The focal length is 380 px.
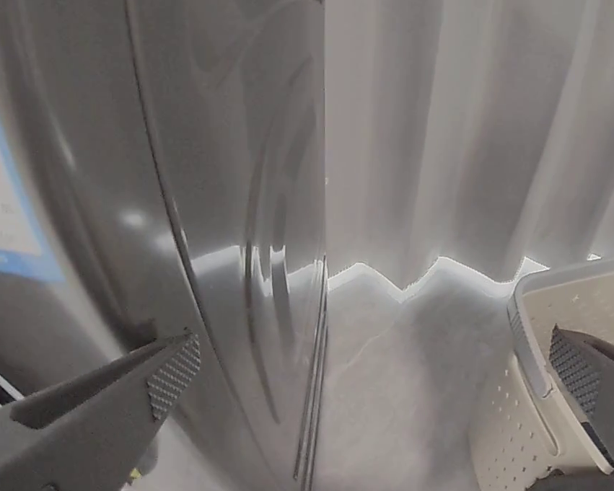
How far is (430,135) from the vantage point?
0.580 meters

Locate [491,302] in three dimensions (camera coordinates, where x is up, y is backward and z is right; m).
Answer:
(-0.144, -0.800, 0.407)

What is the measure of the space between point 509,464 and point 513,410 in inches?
3.25

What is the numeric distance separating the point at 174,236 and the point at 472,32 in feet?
1.975

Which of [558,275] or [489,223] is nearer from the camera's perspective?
[558,275]

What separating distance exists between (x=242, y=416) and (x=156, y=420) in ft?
0.323

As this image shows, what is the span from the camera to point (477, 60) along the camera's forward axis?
557 mm

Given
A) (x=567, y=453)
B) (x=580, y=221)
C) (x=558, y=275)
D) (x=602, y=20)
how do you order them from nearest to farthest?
(x=567, y=453) < (x=558, y=275) < (x=602, y=20) < (x=580, y=221)

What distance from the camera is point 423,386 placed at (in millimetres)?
675

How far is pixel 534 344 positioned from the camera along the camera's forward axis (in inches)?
12.94

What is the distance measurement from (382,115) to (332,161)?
0.407 feet

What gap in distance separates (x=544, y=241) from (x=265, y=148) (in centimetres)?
83.5

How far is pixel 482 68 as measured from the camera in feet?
1.887

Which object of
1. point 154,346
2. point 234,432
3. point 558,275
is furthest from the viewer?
point 558,275

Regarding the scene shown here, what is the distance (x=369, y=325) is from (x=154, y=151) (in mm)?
747

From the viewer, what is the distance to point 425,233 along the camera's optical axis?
757mm

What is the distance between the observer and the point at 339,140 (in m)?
0.650

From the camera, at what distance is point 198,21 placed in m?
0.096

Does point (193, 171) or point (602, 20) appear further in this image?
point (602, 20)

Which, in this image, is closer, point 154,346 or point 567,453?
point 154,346

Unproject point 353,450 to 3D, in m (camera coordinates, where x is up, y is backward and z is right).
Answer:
(-0.340, -0.604, 0.066)

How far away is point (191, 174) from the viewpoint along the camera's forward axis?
0.361ft

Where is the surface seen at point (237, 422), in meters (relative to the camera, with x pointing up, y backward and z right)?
(-0.084, -0.178, -0.034)
